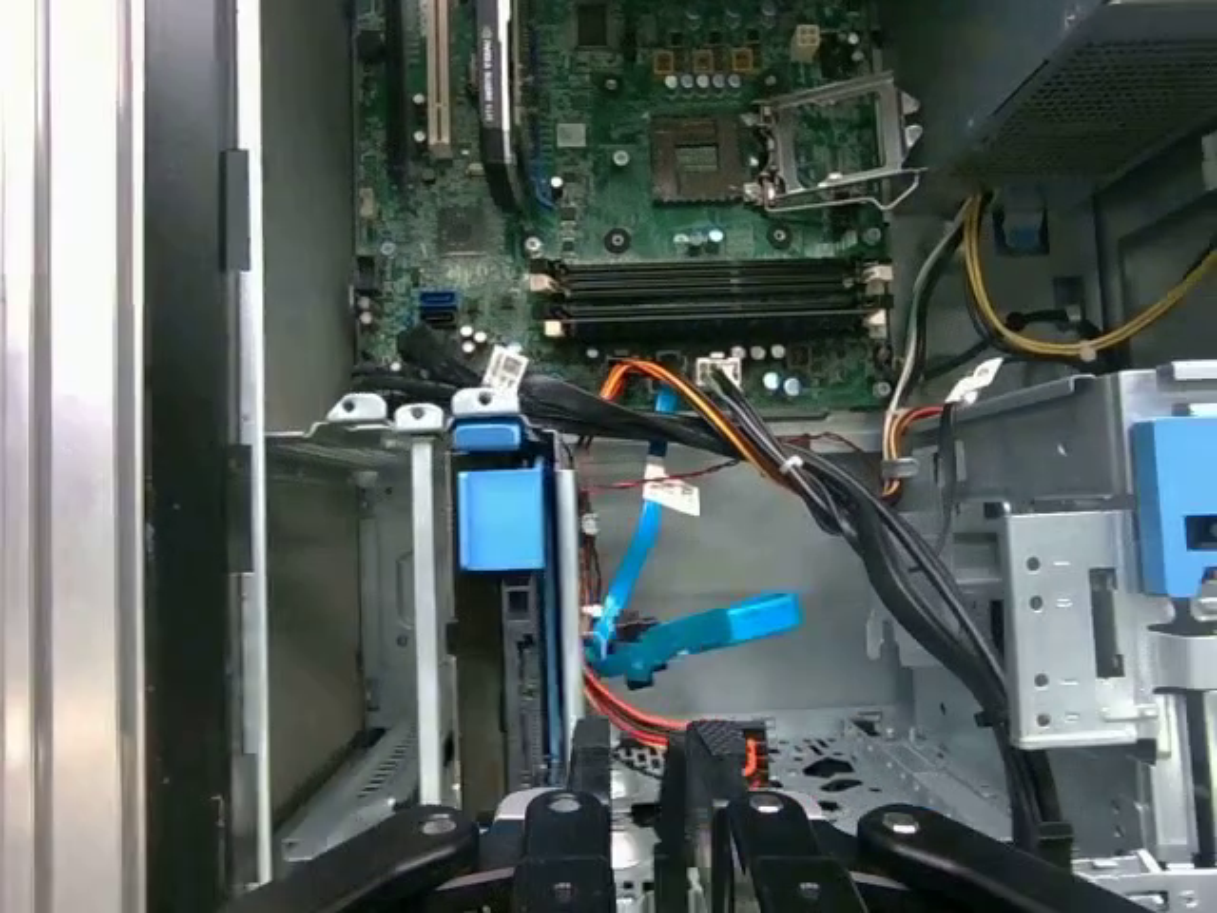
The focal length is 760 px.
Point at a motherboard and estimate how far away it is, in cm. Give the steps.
Position in the image: (577, 162)
Edge pixels: (356, 207), (879, 207)
Apparent size = 879 - 356 = 523 px
Actual size: about 23.9 cm
Depth = focal length * actual size / apparent size = 760 * 23.9 / 523 = 34.7 cm
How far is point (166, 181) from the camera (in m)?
0.19
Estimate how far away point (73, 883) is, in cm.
34.4
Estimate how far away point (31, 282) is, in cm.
36.2
